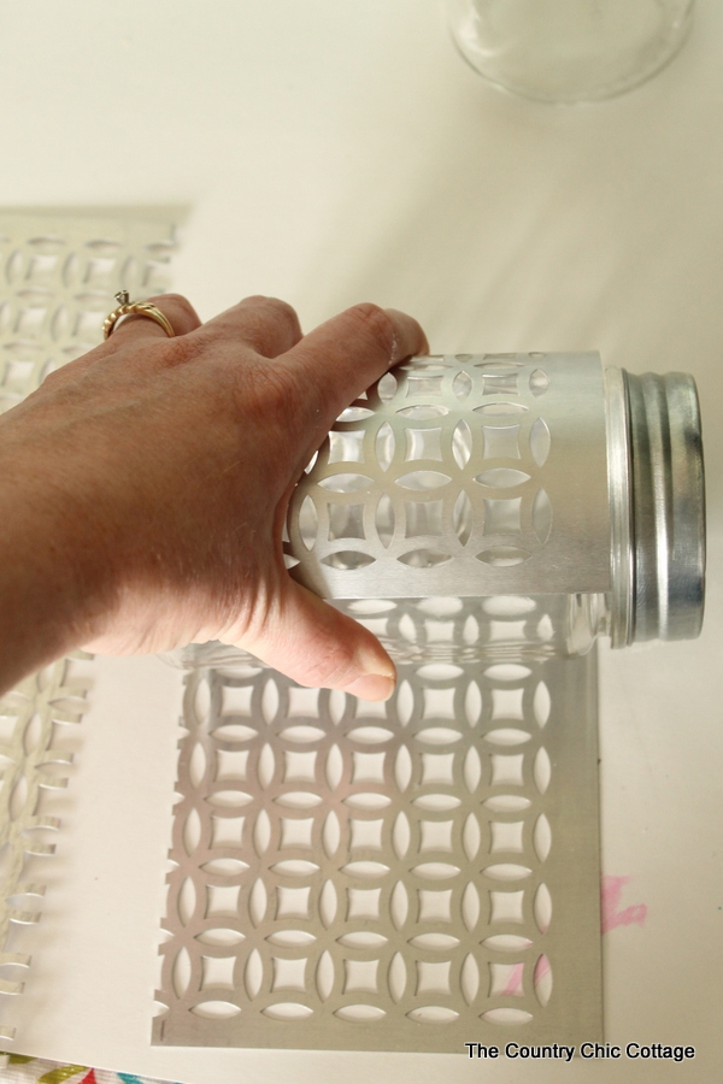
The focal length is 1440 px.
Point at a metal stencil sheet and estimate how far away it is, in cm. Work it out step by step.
Pixel: (388, 855)
Endpoints: (160, 949), (594, 779)
Apparent size = sqrt((594 - 160)**2 + (949 - 779)**2) = 466 px
Actual size ~ 16.4 cm
Depth = focal length * actual size / apparent size = 1440 * 16.4 / 466 = 50.7 cm
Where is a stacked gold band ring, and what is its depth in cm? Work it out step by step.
Pixel: (139, 310)
Endpoints: (110, 312), (168, 318)
Apparent size = sqrt((168 - 110)**2 + (318 - 312)**2) = 58 px
Actual size ~ 2.0 cm
Depth = focal length * actual size / apparent size = 1440 * 2.0 / 58 = 49.7 cm
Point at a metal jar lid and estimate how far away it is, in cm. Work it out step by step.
Pixel: (654, 507)
Endpoints: (650, 372), (659, 637)
Apparent size = sqrt((659 - 650)**2 + (637 - 372)**2) = 265 px
Actual size ~ 8.0 cm
Depth = focal length * actual size / apparent size = 1440 * 8.0 / 265 = 43.5 cm
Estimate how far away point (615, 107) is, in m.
0.58
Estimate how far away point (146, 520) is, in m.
0.39
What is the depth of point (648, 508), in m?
0.43
